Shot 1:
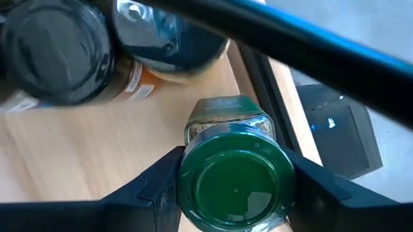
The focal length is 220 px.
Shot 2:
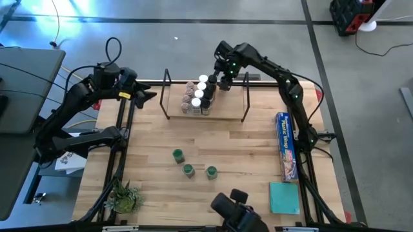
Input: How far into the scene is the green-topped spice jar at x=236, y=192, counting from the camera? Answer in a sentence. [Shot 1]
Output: I'd say 74 millimetres.
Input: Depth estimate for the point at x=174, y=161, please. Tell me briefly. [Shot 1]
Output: Roughly 86 millimetres.
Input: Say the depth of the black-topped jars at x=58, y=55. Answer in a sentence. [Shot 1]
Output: Its depth is about 81 millimetres.
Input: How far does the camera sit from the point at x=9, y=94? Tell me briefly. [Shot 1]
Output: Around 88 millimetres.
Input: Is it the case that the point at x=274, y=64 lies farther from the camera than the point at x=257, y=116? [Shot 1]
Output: yes
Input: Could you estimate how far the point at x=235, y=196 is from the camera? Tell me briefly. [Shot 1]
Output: Looks like 74 millimetres.
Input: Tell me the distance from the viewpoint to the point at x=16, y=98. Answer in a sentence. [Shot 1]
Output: It's 90 millimetres away.
